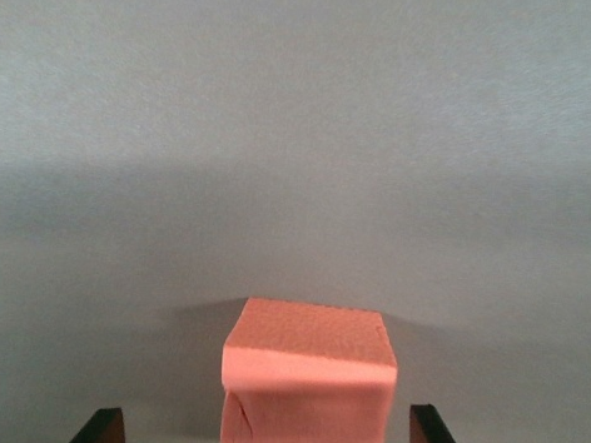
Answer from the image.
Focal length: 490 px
The distance from the camera to the orange block at (303, 424) is 15.1 cm.
In this image, the depth of the surface at (73, 183) is roughly 20.7 cm.
The distance between the lens and the surface at (460, 310) is 20.9 cm.
Seen from the camera, the surface at (481, 74) lies further off than the surface at (269, 422) by about 4.2 cm.
The depth of the surface at (450, 300) is 20.9 cm.
From the viewpoint of this photo, the surface at (63, 112) is 20.2 cm away.
From where the picture was taken, the surface at (274, 1) is about 19.2 cm away.
